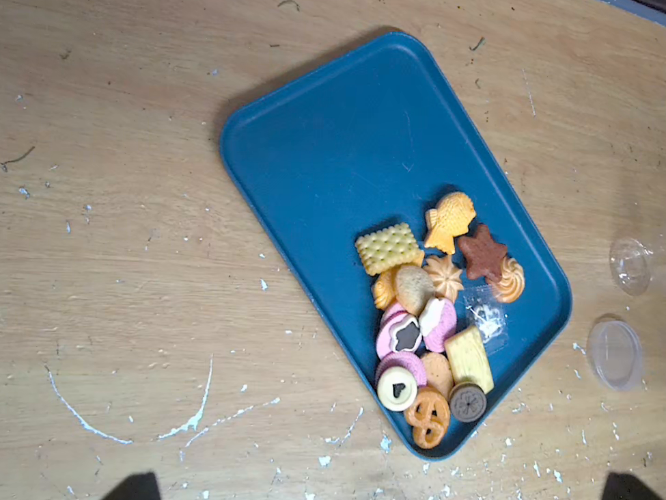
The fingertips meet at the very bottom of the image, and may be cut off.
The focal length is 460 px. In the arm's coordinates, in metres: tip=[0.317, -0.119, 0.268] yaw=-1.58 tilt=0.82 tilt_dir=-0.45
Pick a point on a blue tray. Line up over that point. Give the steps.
Blue tray: pixel (350, 149)
Where the gripper would land: (221, 405)
Error right in the picture ~ 0.089 m
Error up in the picture ~ 0.193 m
Picture right, in the arm's axes = (cos(yaw), sin(yaw)) = (cos(-1.58), sin(-1.58)) = (-0.009, -1.000)
Picture up, in the arm's axes = (-sin(yaw), cos(yaw)) = (1.000, -0.009)
Move = error right * picture right + error up * picture up = 0.089 * (-0.009, -1.000) + 0.193 * (1.000, -0.009) = (0.192, -0.091) m
Target = tip + move = (0.317, -0.119) + (0.192, -0.091) = (0.509, -0.210) m
Distance to move = sqrt(0.192**2 + (-0.091)**2) = 0.212 m
Already lined up (within 0.02 m)? 0.212 >= 0.02, so no
